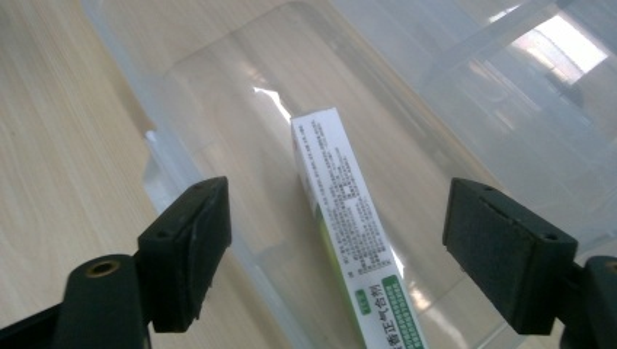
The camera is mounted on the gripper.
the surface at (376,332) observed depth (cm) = 14
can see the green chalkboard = No.
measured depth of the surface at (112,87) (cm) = 30
